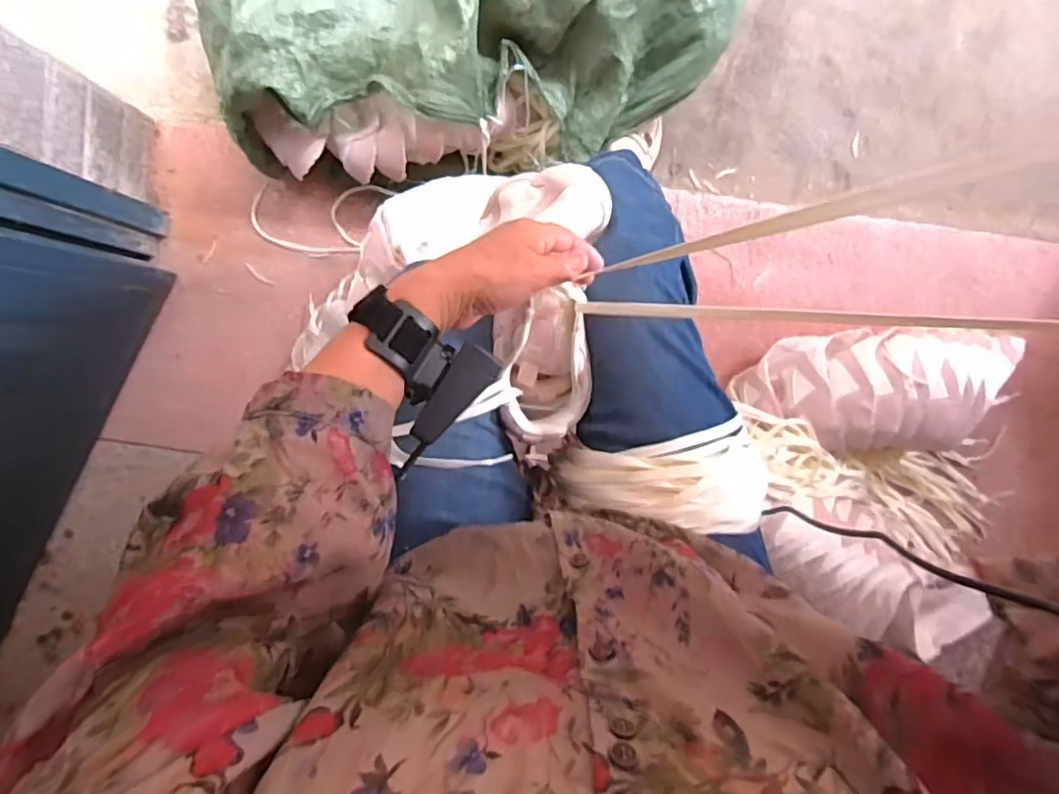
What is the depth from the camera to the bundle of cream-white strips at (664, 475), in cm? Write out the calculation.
Opposite edges: (565, 502), (766, 468)
Real size across the view ≈ 17.2 cm
Size in pixels = sqrt((766 - 565)^2 + (502 - 468)^2) = 204 px
Focal length ≈ 600 px
Distance = focal length * real size / size in pixels = 600 * 17.2 / 204 = 50.6 cm
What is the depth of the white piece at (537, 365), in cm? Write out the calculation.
Opposite edges: (533, 297), (545, 462)
Real size across the view ≈ 14.1 cm
Size in pixels = sqrt((545 - 533)^2 + (462 - 297)^2) = 165 px
Distance = focal length * real size / size in pixels = 600 * 14.1 / 165 = 51.3 cm
